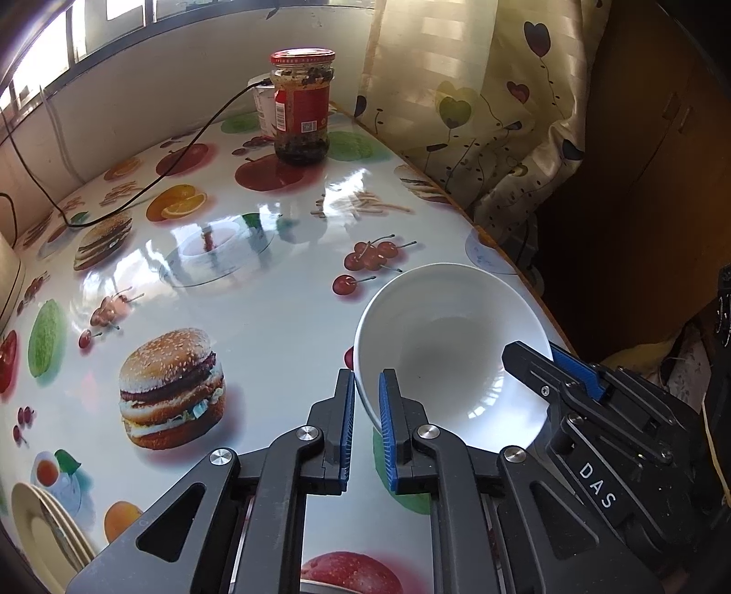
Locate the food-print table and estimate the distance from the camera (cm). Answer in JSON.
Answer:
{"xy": [274, 297], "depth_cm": 19.9}

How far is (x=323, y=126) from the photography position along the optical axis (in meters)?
0.26

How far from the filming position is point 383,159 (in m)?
0.31

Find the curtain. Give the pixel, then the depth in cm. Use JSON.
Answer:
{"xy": [480, 114], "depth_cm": 33.0}

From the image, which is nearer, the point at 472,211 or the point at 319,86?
the point at 319,86

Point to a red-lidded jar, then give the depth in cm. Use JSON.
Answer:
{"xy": [302, 105], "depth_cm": 22.4}

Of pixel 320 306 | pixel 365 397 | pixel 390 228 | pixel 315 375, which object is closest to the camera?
pixel 365 397

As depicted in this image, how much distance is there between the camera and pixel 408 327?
0.15 m

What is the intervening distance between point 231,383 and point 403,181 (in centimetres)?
26.2

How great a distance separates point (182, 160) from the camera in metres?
0.29

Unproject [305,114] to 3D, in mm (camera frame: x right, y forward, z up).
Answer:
(-59, 234, 196)

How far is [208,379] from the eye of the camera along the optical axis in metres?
0.16

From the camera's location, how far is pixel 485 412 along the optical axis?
14.2 cm

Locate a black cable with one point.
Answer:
(192, 142)

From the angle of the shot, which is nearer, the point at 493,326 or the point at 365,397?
the point at 365,397

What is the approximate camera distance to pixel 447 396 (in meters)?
0.15

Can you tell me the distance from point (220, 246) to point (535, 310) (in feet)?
0.93

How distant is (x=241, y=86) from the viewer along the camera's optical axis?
1.058ft

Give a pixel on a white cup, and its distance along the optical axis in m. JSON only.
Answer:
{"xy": [262, 105], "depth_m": 0.275}

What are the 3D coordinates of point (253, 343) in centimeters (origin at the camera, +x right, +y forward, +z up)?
(-7.5, 18.0, -2.5)

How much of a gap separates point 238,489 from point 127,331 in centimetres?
19.4

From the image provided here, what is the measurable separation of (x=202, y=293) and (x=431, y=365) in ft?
0.57

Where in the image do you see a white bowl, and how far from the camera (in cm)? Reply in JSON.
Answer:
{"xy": [448, 329], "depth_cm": 15.4}
